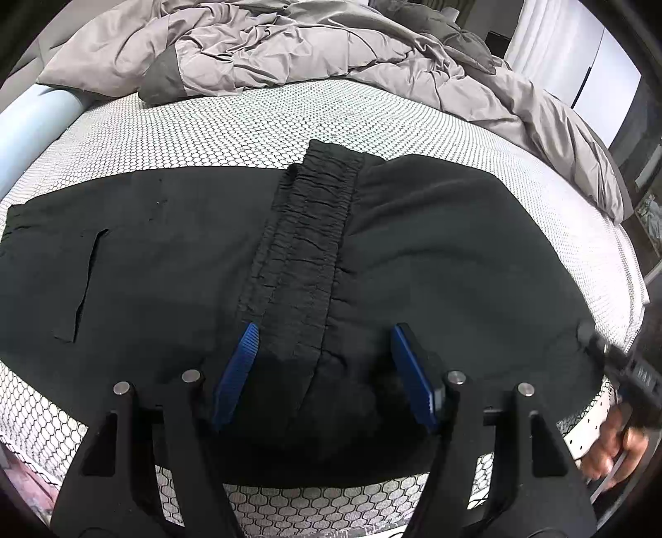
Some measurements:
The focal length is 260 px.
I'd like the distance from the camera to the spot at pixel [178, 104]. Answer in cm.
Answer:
I'd say 36.2 cm.
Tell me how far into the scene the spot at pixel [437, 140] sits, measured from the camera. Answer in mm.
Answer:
Maybe 368 mm.
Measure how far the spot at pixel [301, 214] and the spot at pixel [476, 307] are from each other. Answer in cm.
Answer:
Approximately 14.0 cm.
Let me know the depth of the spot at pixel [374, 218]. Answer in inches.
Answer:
About 7.4 in from the camera.
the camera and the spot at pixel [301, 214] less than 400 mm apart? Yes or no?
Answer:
Yes.
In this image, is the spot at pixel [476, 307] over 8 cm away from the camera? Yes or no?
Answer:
Yes.
